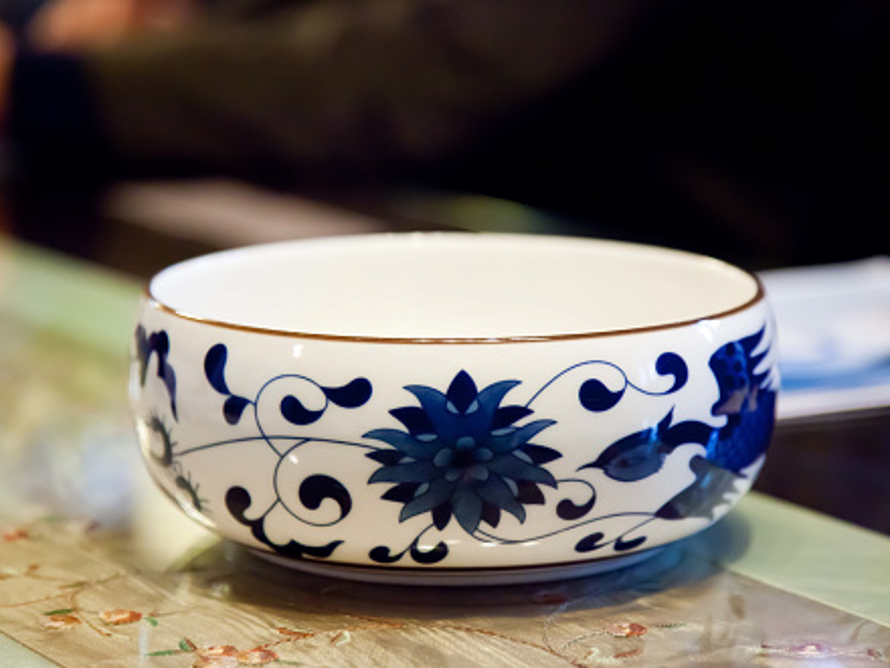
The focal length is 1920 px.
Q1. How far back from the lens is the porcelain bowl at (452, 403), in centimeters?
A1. around 37.2 cm

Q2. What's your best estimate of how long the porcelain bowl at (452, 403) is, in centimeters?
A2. around 13.0 cm

